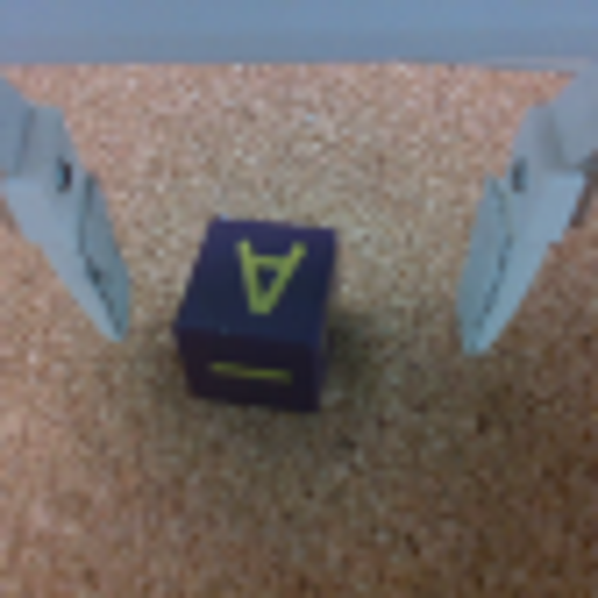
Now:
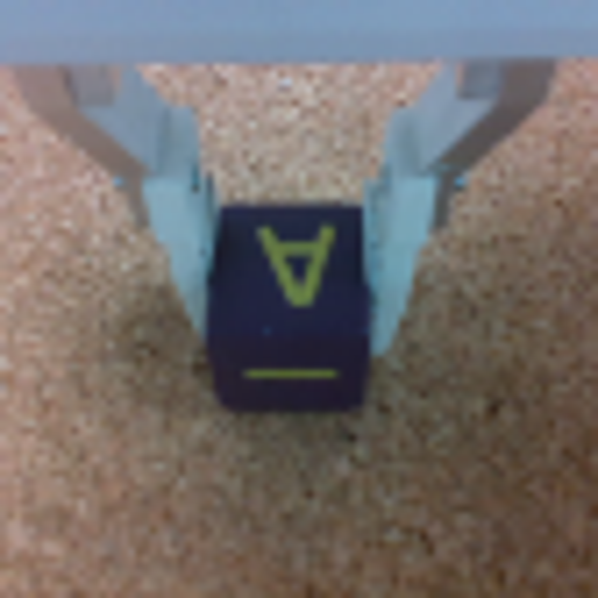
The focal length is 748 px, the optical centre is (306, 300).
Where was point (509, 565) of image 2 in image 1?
[487, 571]
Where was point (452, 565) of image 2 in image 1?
[436, 568]
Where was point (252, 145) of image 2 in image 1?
[275, 174]
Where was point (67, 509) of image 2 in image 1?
[86, 494]
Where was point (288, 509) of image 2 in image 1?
[288, 506]
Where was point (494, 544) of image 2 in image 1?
[475, 551]
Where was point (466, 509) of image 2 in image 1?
[451, 517]
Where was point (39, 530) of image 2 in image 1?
[59, 512]
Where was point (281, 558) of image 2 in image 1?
[278, 551]
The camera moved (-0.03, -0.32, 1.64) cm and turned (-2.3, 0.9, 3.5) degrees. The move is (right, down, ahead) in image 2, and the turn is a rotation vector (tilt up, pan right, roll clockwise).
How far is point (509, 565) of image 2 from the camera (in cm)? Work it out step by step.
Match in image 1: (487, 571)
Lens distortion: small
With the camera's turn undone = (487, 571) rotated by (2.3, -0.9, -3.5) degrees = (487, 526)
Disparity in y = 526 - 565 = -39 px
Pixels from centre = 526 - 300 = 226 px
Depth = (focal length * move down - pixels from centre * move ahead) / disparity = (748 * (-0.32) - 226 * 1.64) / (-39) = (-239.36 - 370.64) / (-39) = -610 / (-39) = 15.6 cm
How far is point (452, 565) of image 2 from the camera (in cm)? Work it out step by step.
Match in image 1: (436, 568)
Lens distortion: small
With the camera's turn undone = (436, 568) rotated by (2.3, -0.9, -3.5) degrees = (437, 526)
Disparity in y = 526 - 565 = -39 px
Pixels from centre = 526 - 300 = 226 px
Depth = (focal length * move down - pixels from centre * move ahead) / disparity = (748 * (-0.32) - 226 * 1.64) / (-39) = (-239.36 - 370.64) / (-39) = -610 / (-39) = 15.6 cm
